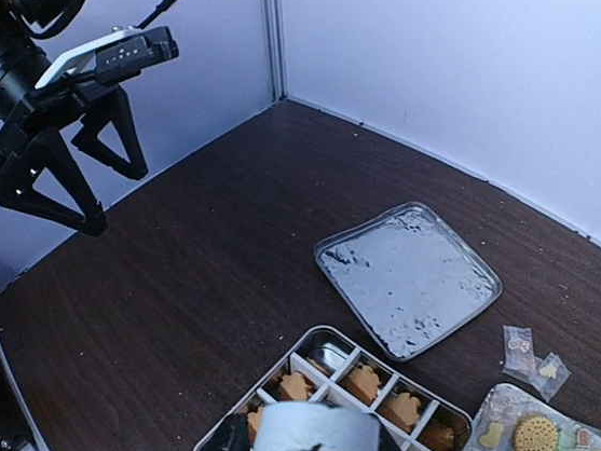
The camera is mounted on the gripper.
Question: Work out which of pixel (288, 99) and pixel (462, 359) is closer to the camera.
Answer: The nearer one is pixel (462, 359).

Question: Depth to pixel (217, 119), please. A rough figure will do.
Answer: Depth: 71 centimetres.

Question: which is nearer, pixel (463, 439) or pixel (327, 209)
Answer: Pixel (463, 439), it seems.

